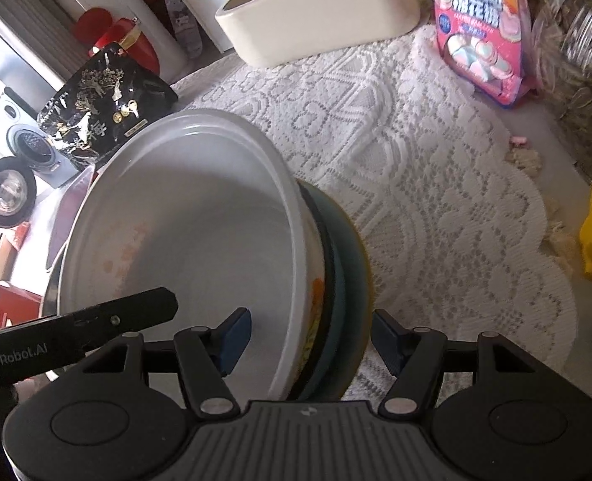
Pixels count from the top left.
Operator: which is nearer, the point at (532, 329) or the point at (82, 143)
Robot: point at (532, 329)
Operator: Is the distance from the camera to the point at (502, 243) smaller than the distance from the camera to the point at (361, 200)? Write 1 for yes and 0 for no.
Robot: 1
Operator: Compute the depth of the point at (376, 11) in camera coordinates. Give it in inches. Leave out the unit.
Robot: 10.4
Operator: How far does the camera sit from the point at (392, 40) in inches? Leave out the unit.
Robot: 11.7
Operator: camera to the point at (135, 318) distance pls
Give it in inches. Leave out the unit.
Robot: 5.2
